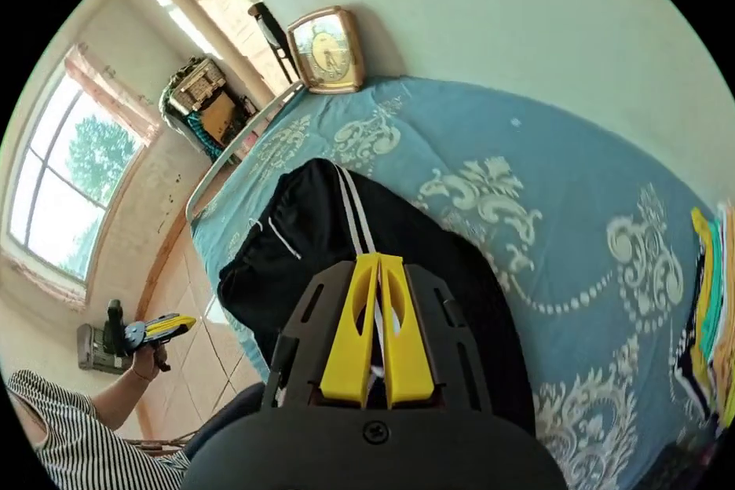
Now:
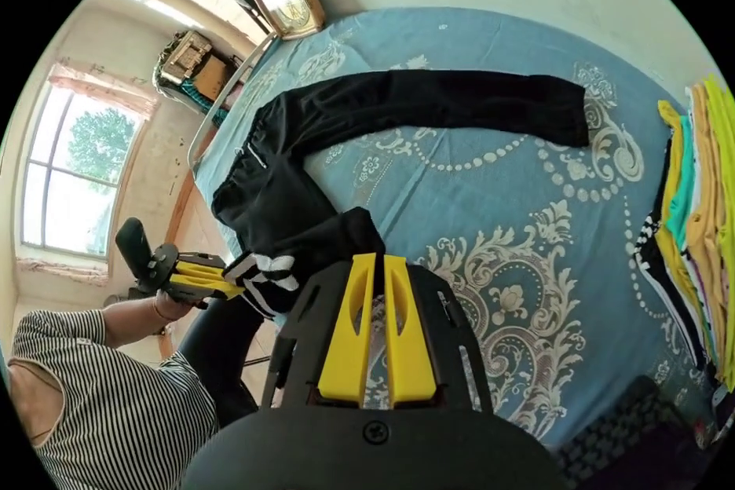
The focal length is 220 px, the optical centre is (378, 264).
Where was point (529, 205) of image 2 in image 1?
[613, 344]
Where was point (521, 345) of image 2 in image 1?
[595, 457]
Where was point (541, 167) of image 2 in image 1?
[622, 306]
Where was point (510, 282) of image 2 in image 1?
[595, 413]
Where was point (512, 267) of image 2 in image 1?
[598, 402]
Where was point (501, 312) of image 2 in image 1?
[586, 438]
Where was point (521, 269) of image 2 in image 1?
[604, 403]
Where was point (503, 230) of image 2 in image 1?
[595, 371]
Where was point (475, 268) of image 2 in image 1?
[570, 408]
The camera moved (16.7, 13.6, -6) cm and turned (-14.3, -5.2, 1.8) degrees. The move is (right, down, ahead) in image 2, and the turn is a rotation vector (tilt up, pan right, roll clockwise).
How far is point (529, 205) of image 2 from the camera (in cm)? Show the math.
In image 1: (613, 344)
Lens distortion: too large to triangulate
Estimated depth ≈ 24.4 cm
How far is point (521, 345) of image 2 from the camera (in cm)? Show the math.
In image 1: (595, 457)
Lens distortion: too large to triangulate
Estimated depth ≈ 23.4 cm
